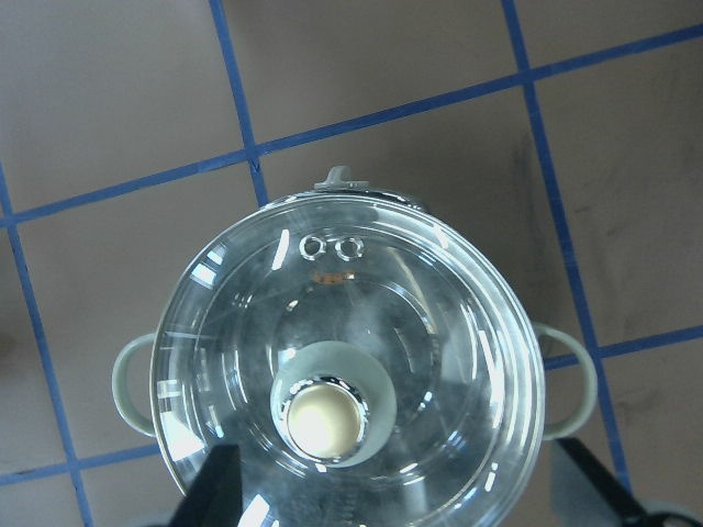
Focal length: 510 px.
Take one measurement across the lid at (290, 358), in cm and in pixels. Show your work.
Real size ≈ 23.8 cm
Edges: (152, 359), (538, 357)
Apparent size = √((538 - 152)² + (359 - 357)²) = 386 px
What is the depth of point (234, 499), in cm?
13.8
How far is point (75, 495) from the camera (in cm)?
48.1
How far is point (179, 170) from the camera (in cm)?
45.9
